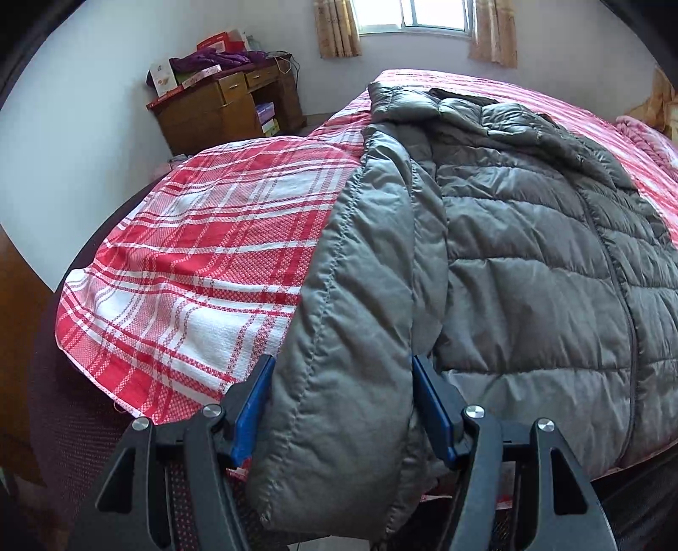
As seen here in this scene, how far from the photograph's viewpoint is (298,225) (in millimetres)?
197

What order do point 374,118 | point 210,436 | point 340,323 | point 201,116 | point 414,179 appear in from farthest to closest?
point 201,116
point 374,118
point 414,179
point 340,323
point 210,436

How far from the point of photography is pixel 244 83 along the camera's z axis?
3.818 ft

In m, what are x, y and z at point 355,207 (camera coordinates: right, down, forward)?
(0.008, -0.049, 0.143)

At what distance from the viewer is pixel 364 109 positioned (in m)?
0.405

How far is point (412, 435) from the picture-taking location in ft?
0.299

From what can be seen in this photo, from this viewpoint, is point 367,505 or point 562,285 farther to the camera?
point 562,285

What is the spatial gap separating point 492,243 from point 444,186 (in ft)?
0.239

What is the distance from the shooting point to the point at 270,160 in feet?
0.923

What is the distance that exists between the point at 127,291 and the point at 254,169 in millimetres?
202

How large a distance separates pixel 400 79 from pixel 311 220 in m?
1.016

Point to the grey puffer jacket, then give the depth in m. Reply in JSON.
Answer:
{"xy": [530, 254], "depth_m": 0.147}

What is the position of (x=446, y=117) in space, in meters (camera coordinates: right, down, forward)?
(0.117, -0.194, 0.223)

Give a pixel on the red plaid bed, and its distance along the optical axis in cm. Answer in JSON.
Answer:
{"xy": [190, 262], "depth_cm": 20.2}

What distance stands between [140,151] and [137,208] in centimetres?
141.5

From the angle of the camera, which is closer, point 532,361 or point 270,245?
point 532,361

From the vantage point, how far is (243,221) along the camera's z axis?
22.3 centimetres

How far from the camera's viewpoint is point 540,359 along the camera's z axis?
11.3 centimetres

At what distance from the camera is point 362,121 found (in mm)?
359
